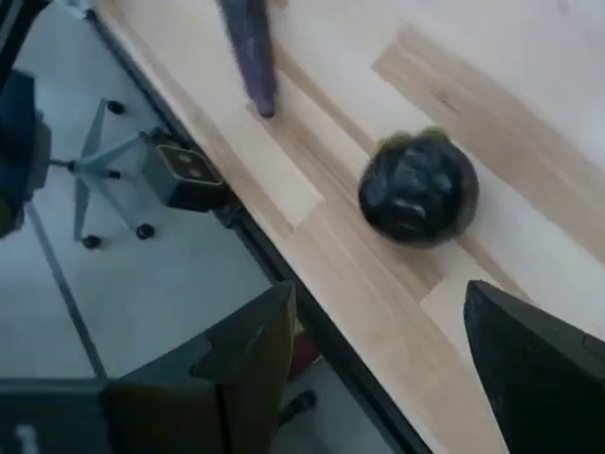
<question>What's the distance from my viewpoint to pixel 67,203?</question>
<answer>95.0 in</answer>
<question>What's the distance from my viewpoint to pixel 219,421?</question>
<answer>2.5 in</answer>
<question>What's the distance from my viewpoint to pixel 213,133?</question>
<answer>14.5 in</answer>
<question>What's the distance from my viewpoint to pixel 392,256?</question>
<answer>10.3 in</answer>
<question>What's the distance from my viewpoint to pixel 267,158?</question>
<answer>13.0 in</answer>
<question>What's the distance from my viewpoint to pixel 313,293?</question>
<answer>11.7 in</answer>
